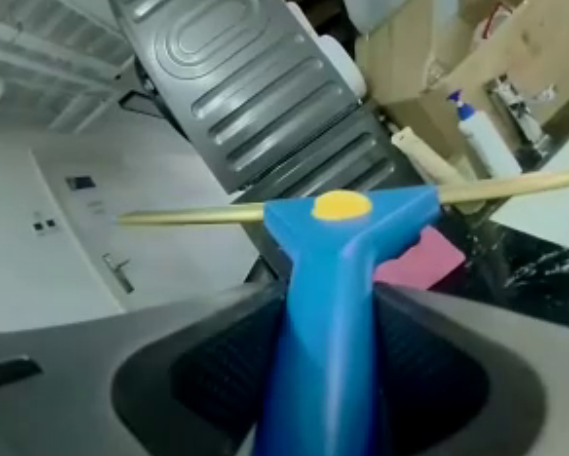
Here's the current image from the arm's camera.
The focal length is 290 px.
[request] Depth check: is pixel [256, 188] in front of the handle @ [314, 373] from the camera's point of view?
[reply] no
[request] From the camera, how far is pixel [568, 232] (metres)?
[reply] 0.262 m
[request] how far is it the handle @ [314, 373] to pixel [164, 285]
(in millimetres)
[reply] 2705 mm
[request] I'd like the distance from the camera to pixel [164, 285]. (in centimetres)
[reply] 255.3 cm
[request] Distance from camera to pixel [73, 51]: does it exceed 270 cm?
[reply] no
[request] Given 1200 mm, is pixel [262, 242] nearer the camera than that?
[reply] yes
